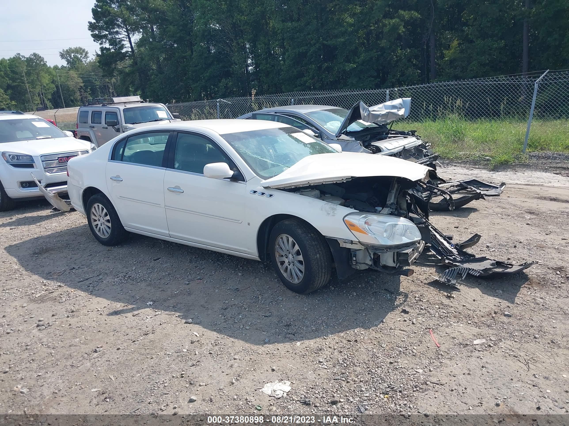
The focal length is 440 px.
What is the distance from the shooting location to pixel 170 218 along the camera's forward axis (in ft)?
17.7

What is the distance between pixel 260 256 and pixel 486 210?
4359 mm

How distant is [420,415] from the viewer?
2.86 meters

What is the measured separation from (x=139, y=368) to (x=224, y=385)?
0.77 m

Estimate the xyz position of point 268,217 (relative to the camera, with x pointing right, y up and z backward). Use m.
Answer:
(-0.17, -0.05, -4.55)

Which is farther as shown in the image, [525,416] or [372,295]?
[372,295]

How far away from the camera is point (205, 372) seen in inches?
135

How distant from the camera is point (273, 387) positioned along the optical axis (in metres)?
3.22

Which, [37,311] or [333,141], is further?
[333,141]

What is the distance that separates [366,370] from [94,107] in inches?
509

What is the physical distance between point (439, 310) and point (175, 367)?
2.42m

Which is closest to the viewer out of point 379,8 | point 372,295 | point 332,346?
point 332,346

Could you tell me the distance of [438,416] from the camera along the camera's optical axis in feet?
9.32

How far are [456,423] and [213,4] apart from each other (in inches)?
1461

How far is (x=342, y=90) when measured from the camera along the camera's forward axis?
24188 mm

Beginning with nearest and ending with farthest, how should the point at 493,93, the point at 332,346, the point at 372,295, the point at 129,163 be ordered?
1. the point at 332,346
2. the point at 372,295
3. the point at 129,163
4. the point at 493,93

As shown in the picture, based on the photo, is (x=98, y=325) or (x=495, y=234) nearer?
(x=98, y=325)

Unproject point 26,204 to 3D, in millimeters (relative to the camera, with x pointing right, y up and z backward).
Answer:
(-5561, 174, -9492)

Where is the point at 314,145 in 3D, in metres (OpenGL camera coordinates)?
(0.39, 0.89, -5.75)

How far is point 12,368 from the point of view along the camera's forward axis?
3.66 meters

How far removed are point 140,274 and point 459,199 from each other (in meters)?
5.02

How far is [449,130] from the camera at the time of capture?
1298 centimetres

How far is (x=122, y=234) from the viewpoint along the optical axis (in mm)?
6184
